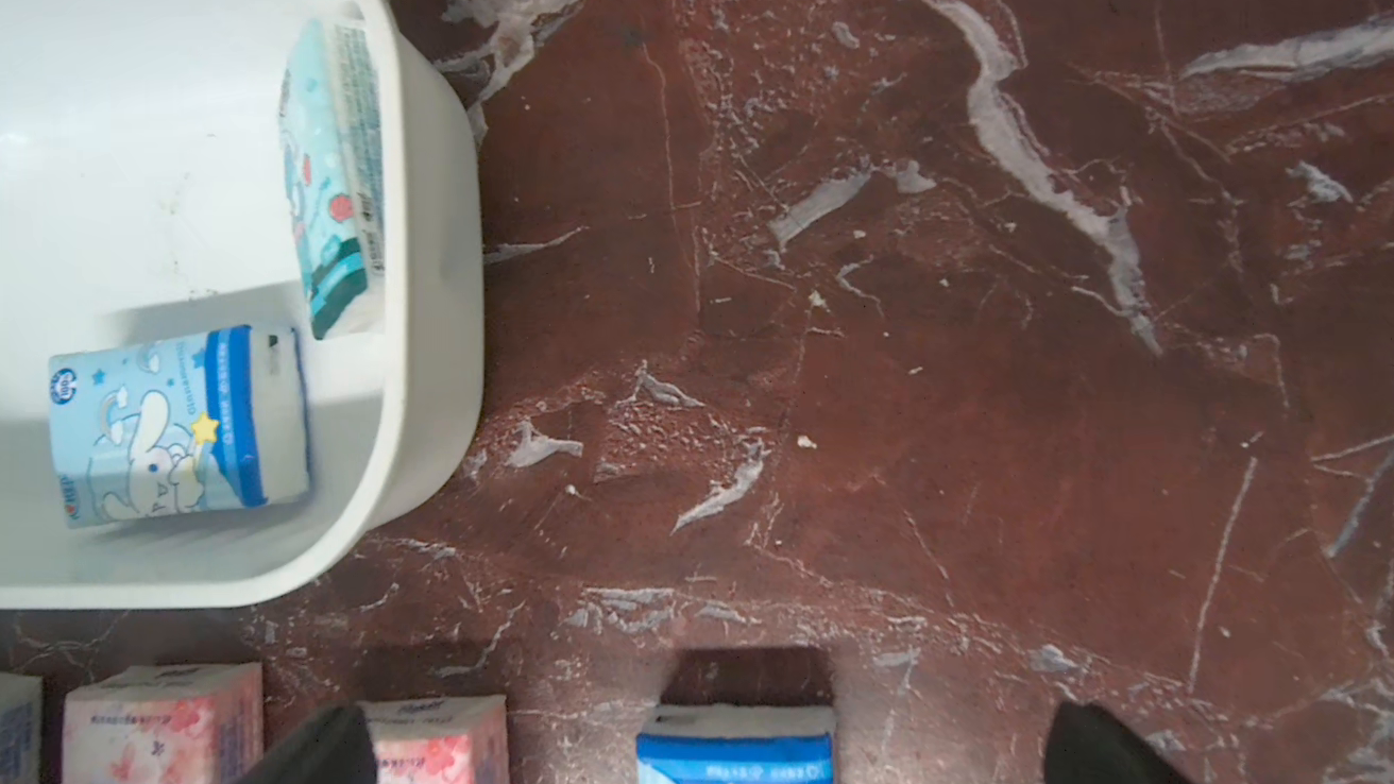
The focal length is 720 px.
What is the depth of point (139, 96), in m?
0.254
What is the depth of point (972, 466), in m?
0.206
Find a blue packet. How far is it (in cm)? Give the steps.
Pixel: (181, 415)
Edge pixels: (51, 438), (303, 410)
Apparent span = √((303 − 51)² + (438 − 410)²) = 254 px
Real span ≈ 7.6 cm
Depth = focal length × real span / apparent span = 720 × 7.6 / 254 = 21.5 cm
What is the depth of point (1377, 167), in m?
0.192
